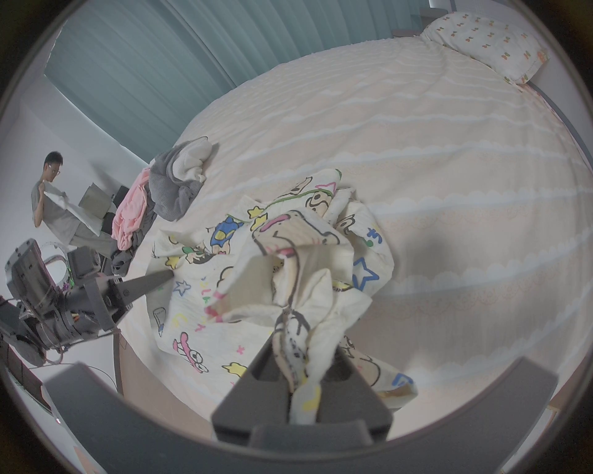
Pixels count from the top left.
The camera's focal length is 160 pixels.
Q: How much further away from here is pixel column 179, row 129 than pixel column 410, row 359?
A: ~1194 mm
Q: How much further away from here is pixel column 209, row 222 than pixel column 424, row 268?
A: ~144 mm
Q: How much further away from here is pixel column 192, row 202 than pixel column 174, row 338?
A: ~203 mm
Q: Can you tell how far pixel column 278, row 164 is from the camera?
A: ~237 mm
